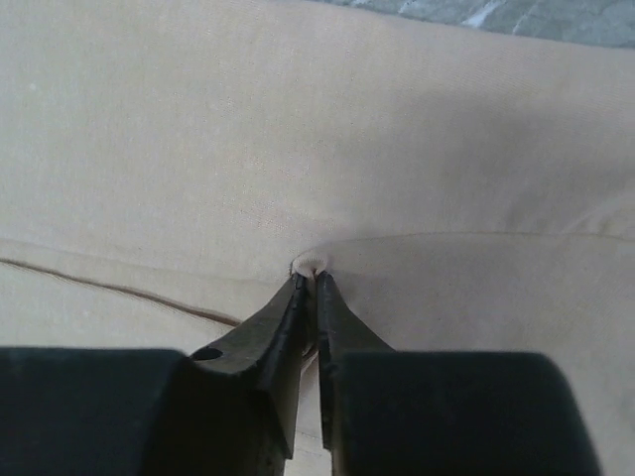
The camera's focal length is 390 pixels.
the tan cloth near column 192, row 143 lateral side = left
